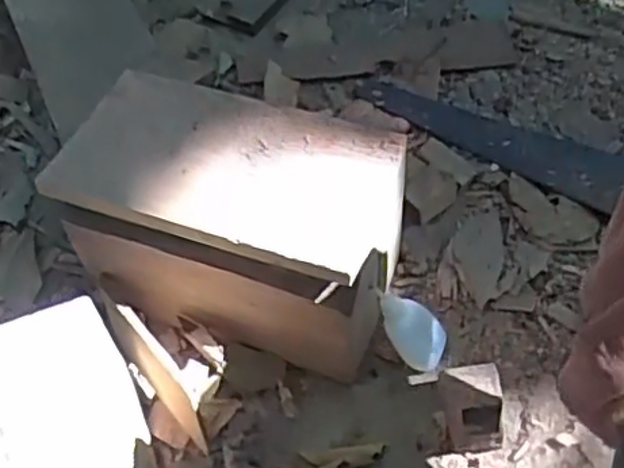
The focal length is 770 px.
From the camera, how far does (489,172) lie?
733mm

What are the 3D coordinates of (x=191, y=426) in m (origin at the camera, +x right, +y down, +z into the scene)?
(-0.089, 0.142, 0.566)

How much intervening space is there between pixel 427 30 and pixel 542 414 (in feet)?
1.48

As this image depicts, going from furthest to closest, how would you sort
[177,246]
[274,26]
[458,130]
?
[274,26] → [458,130] → [177,246]

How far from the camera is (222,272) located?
563 mm

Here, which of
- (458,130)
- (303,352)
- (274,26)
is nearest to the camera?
(303,352)

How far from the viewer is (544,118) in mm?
774

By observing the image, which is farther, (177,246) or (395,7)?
(395,7)

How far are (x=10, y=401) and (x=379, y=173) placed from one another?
0.29 meters

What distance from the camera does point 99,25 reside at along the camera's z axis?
80.1 cm

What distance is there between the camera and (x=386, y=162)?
21.56 inches

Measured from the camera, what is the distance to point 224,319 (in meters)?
0.63

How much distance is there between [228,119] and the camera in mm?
573

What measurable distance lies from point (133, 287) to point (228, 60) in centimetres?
32.7

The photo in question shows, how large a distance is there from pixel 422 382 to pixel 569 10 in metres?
0.48

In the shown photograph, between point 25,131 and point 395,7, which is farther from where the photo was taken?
point 395,7

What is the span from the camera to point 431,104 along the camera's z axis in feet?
2.61

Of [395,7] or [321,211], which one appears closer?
[321,211]

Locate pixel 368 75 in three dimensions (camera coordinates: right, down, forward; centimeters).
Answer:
(6.1, -16.9, 82.3)

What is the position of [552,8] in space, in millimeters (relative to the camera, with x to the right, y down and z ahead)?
(270, -253, 869)

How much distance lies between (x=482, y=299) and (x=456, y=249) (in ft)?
0.17

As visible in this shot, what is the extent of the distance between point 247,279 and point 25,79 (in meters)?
0.44

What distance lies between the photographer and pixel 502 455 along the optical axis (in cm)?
58.6
